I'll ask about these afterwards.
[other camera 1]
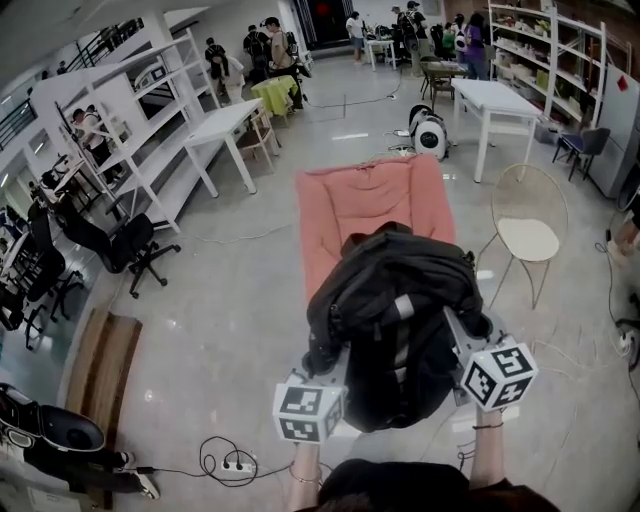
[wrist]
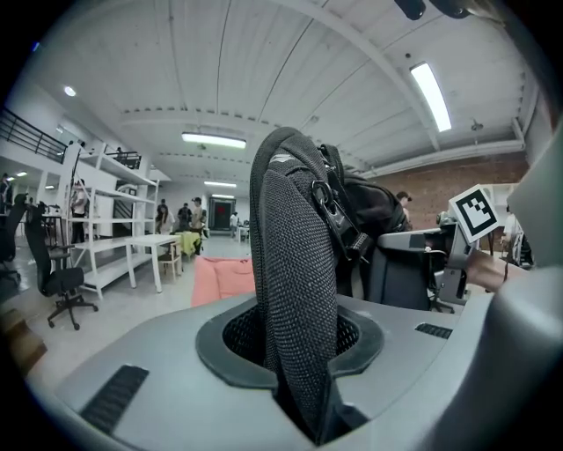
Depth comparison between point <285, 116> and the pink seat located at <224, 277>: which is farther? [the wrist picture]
Point <285, 116>.
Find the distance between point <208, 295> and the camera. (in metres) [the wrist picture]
0.61 m.
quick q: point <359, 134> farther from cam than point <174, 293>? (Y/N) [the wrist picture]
Y.
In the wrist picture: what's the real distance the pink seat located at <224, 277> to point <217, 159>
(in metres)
3.99 m.
